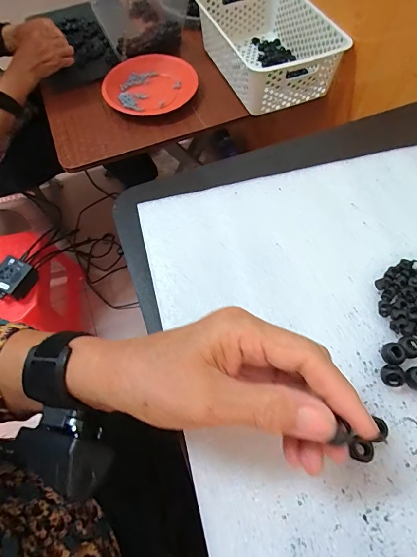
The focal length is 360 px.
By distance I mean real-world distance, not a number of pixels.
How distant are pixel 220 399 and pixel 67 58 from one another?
810mm

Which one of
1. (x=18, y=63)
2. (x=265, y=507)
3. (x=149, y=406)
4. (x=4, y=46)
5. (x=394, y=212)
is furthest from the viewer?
(x=4, y=46)

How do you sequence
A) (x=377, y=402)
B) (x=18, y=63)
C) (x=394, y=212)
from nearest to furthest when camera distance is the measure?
(x=377, y=402)
(x=394, y=212)
(x=18, y=63)

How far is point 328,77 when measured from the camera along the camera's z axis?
0.70 metres

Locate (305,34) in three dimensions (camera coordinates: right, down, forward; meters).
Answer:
(0.213, -0.533, 0.751)

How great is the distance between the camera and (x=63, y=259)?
45.65 inches

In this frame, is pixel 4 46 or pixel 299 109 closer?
pixel 299 109

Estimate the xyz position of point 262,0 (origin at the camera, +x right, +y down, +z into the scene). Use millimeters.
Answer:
(130, -664, 812)

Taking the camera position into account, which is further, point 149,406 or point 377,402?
point 377,402

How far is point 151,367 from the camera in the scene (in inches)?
7.89

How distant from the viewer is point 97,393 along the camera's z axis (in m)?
0.22

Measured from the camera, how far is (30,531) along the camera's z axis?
1.042 ft

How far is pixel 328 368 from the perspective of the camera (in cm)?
18.8

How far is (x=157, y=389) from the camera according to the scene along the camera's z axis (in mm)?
195

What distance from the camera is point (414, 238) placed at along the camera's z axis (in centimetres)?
32.3

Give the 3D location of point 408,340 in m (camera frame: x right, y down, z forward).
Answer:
(0.147, 0.044, 0.276)

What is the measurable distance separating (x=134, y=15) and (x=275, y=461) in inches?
44.27

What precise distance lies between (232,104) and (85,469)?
29.38 inches

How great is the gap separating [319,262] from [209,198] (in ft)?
0.39

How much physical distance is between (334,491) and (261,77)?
0.65 meters

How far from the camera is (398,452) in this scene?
0.25 meters

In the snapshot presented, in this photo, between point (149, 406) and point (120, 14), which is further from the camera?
point (120, 14)

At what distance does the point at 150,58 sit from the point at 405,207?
2.297ft
